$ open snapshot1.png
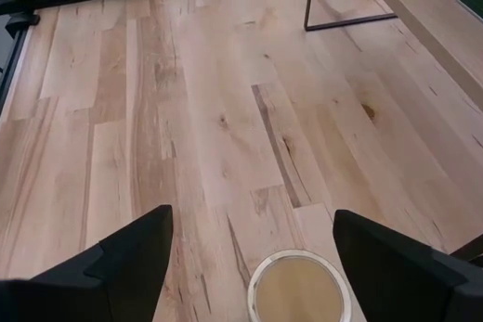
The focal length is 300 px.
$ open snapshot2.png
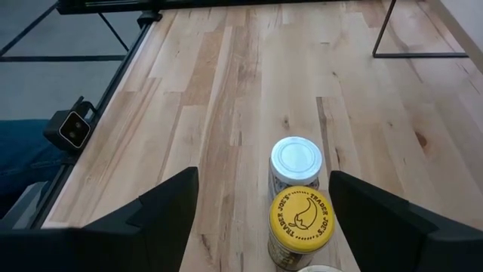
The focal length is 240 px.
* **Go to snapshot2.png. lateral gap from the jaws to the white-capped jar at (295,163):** 4 centimetres to the right
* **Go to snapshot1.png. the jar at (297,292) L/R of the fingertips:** right
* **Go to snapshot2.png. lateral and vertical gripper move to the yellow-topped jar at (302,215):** 3 centimetres to the right, then 6 centimetres down
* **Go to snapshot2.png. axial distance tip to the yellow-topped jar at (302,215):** 5 centimetres
